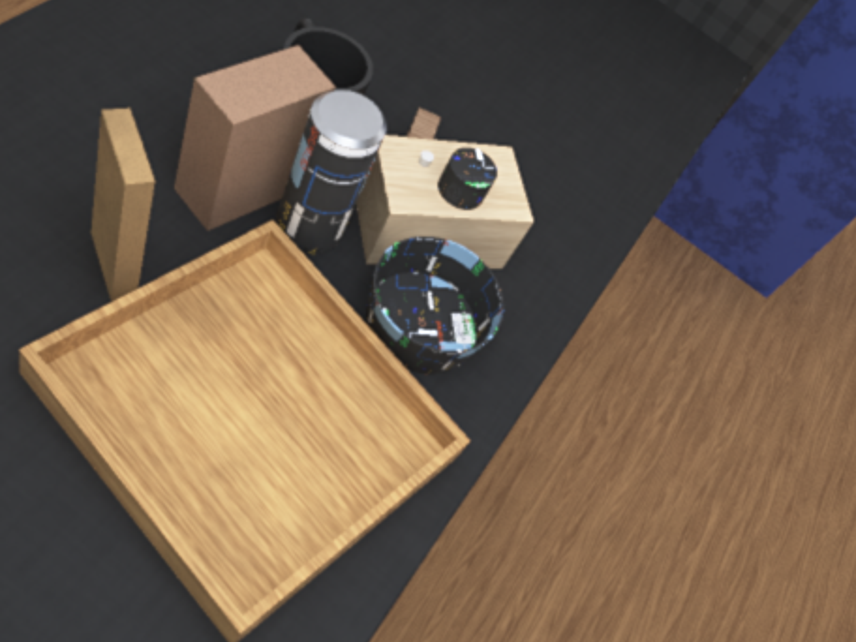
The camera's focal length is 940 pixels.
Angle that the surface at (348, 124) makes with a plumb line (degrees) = 90
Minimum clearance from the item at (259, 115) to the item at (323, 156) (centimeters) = 0.8
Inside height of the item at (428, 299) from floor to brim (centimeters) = 3.9
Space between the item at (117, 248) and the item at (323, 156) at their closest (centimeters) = 11.4
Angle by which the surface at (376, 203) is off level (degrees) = 90
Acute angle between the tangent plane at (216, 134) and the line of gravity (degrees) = 0
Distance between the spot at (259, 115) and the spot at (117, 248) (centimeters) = 12.7
